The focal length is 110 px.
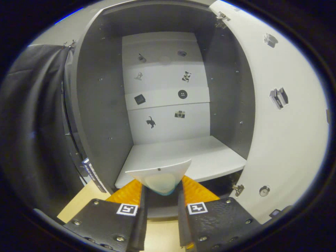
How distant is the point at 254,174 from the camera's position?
8.15 inches

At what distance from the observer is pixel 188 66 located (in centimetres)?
43.4

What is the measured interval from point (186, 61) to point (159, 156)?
459mm

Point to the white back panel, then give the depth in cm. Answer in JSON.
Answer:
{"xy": [165, 87], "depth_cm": 44.7}

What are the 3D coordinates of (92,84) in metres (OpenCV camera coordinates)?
(-0.152, -0.100, 0.180)

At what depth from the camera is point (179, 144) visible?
45.6 centimetres

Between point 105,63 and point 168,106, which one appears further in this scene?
point 168,106

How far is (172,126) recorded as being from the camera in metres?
0.493

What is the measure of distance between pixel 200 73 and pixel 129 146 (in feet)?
1.519

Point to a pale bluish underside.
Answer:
[161, 173]

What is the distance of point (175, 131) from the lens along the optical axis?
500mm

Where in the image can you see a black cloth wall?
(32, 133)

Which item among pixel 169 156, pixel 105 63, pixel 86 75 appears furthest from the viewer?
pixel 169 156

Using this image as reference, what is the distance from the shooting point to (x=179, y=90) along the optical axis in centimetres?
45.6

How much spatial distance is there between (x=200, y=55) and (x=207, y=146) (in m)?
0.463

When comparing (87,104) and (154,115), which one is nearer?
(87,104)

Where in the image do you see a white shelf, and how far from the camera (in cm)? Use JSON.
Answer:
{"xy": [210, 154], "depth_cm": 34.7}

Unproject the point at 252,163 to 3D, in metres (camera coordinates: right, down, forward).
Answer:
(0.222, 0.109, 0.225)

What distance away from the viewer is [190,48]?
1.342 ft

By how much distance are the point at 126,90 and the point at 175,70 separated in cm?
22.9

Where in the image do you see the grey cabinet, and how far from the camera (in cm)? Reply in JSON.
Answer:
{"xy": [101, 105], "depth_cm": 23.0}

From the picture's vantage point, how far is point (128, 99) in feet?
1.433
